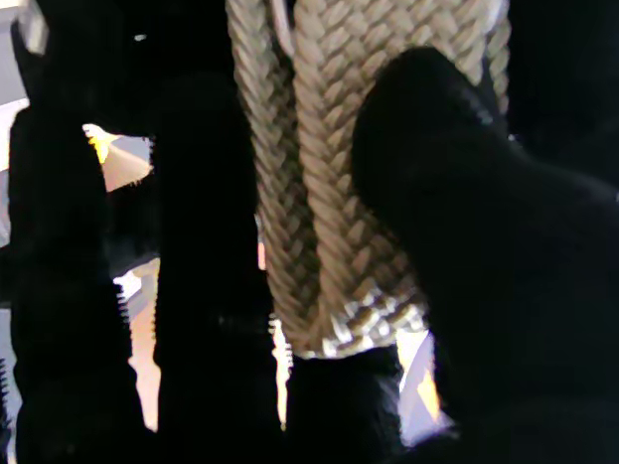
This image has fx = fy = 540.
Query: Depth of the doubled belt seen at <330, 121> from the viewer? Answer in inches. A rough figure will do. Return JSON.
Result: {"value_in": 4}
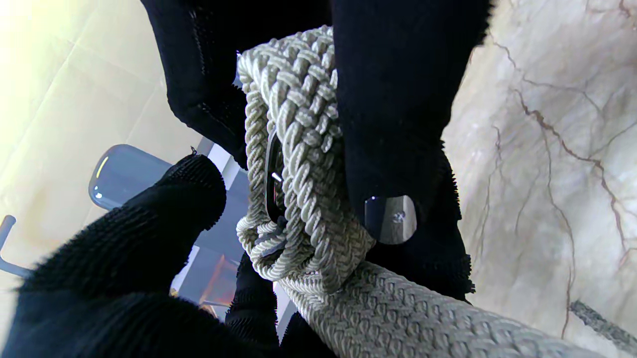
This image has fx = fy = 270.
Query: Depth of pixel <569, 263> from the viewer? Answer in inches. A rough figure will do. Return JSON.
Result: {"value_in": 7}
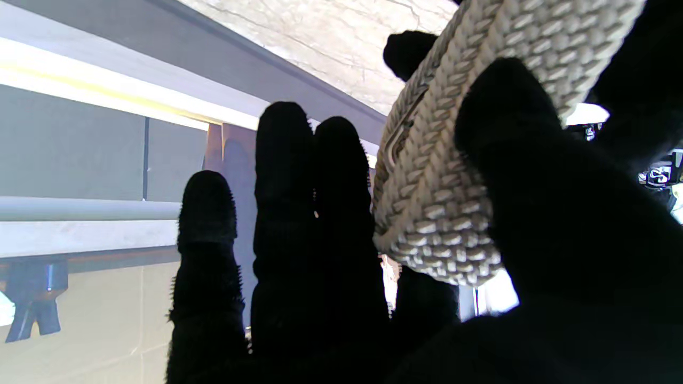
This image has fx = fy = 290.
Query: Depth of pixel <49, 94> from the viewer? Answer in inches. A rough figure will do. Return JSON.
Result: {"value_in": 9}
